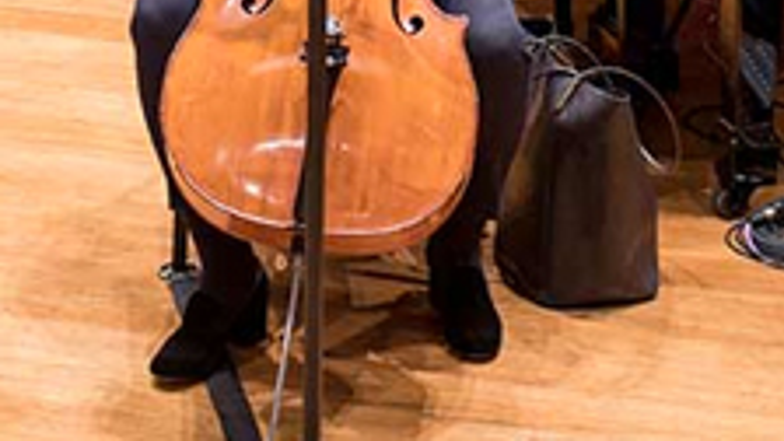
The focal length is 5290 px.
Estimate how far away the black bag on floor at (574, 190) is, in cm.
712.5
